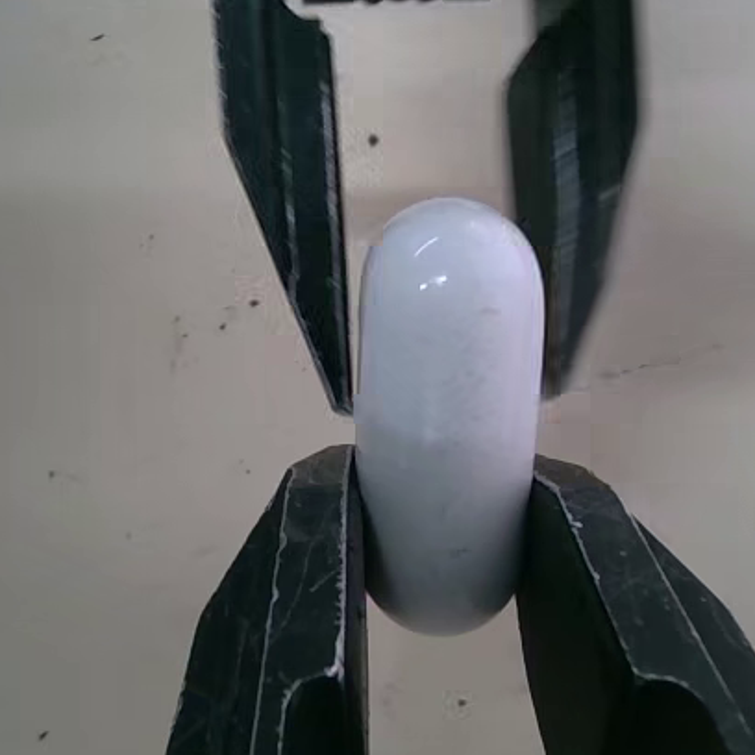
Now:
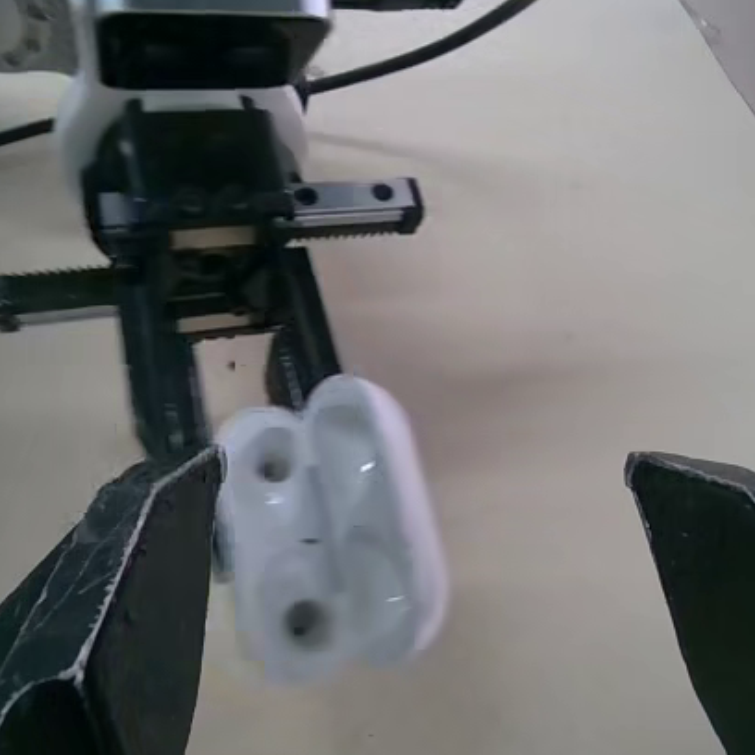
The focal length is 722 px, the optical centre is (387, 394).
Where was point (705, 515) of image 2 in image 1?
on the gripper
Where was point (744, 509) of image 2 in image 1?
on the gripper
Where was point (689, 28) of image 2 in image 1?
out of view
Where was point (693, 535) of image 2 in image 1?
on the gripper
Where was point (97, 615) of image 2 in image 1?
on the gripper
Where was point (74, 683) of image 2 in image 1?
on the gripper
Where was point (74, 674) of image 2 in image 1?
on the gripper
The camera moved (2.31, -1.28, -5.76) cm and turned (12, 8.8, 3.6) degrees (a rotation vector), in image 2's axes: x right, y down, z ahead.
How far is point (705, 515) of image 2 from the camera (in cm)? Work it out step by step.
Same point in image 1: it moves with the camera, so can't triangulate
Depth: about 8.3 cm
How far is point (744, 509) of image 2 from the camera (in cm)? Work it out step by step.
Same point in image 1: it moves with the camera, so can't triangulate
Depth: about 7.5 cm
